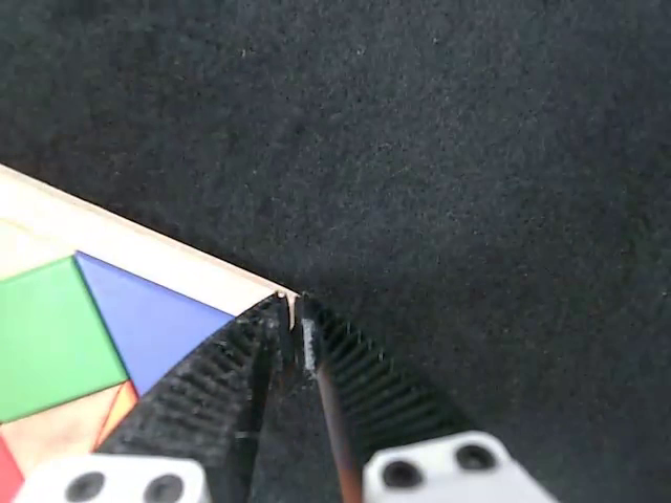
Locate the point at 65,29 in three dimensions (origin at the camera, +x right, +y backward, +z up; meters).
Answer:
(-0.066, -0.120, 0.054)

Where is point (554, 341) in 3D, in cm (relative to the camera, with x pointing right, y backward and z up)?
(6.5, -13.8, -2.8)

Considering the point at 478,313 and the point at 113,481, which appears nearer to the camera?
the point at 113,481

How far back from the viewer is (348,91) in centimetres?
12.6

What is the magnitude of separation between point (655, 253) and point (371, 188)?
0.084 metres

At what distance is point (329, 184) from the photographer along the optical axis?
0.423 feet

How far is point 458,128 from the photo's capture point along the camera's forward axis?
0.128m

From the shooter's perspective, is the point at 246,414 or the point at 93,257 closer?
the point at 246,414

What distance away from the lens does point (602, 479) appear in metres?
0.146

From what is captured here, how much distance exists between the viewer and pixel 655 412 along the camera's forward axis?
14.3cm

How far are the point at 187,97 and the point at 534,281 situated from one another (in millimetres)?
107

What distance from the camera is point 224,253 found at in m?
0.130

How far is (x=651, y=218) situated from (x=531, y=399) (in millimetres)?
62

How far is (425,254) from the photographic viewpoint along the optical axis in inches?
5.23

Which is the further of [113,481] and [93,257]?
[93,257]

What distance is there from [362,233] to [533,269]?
0.163ft

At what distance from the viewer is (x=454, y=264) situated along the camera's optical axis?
0.134m

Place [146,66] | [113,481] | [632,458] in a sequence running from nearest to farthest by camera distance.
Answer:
[113,481] < [146,66] < [632,458]

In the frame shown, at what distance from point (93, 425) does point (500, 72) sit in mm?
144

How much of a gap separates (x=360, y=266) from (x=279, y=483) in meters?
0.069

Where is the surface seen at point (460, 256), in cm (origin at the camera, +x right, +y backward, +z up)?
(3.7, -13.3, -0.3)

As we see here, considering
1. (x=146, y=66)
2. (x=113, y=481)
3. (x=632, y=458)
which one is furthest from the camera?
(x=632, y=458)

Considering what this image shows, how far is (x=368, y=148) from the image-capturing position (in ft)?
0.420
